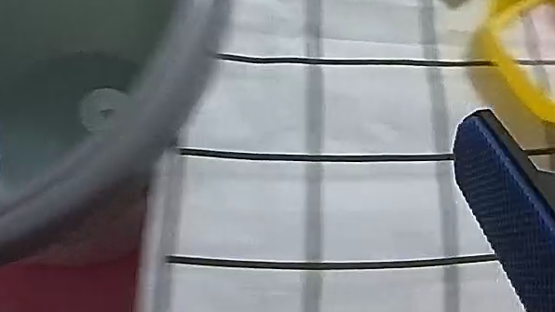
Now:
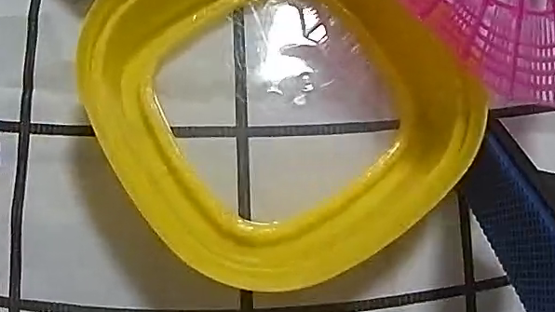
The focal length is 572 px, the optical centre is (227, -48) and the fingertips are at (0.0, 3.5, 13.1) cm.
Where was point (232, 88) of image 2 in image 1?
[533, 43]
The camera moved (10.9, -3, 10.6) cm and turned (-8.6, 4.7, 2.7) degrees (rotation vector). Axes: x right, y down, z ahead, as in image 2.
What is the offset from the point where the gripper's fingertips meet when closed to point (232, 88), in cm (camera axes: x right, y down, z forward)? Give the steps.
In image 1: (533, 43)
Lens distortion: too large to triangulate
Depth by eye ≈ 12.1 cm
Right of the camera = (x − centre x) × depth / focal length = (232 − 227) × 12.1 / 572 = 0.1 cm
Down from the camera = (y − centre y) × depth / focal length = (88 − (-48)) × 12.1 / 572 = 2.9 cm
Offset = (right, down, depth) − fingertips = (0.1, 2.9, 12.1) − (0.0, 3.5, 13.1) = (0.1, -0.6, -1.0) cm
Between the fingers? yes
